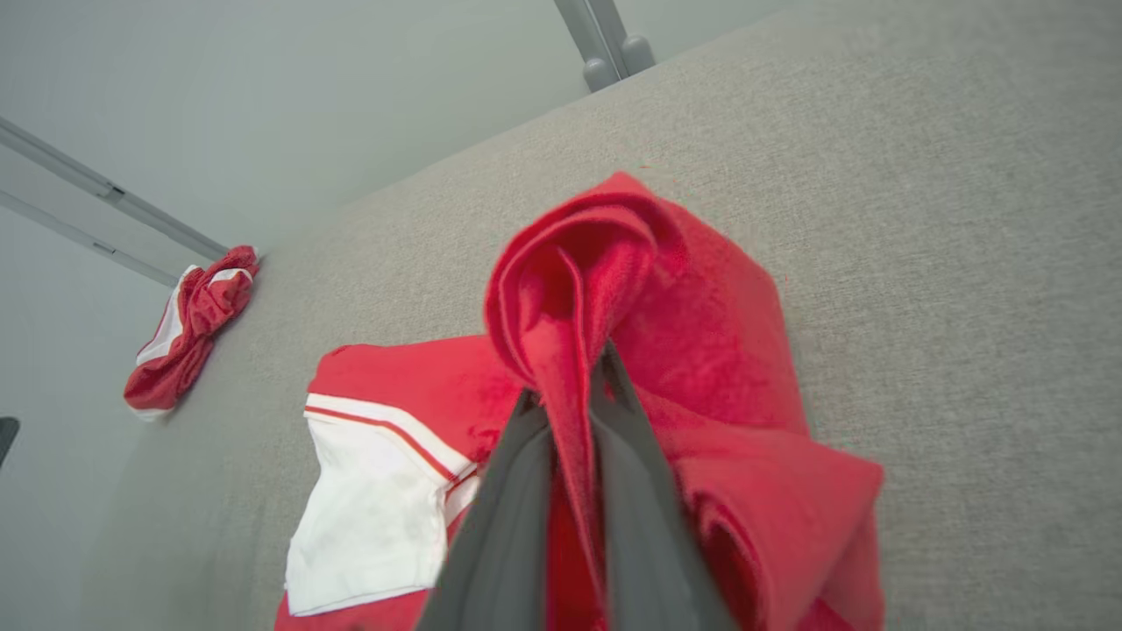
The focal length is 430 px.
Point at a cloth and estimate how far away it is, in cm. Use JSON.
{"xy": [208, 299], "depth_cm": 47.1}
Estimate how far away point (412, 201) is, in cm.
42.2
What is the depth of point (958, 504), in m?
0.14
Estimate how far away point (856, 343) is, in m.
0.18
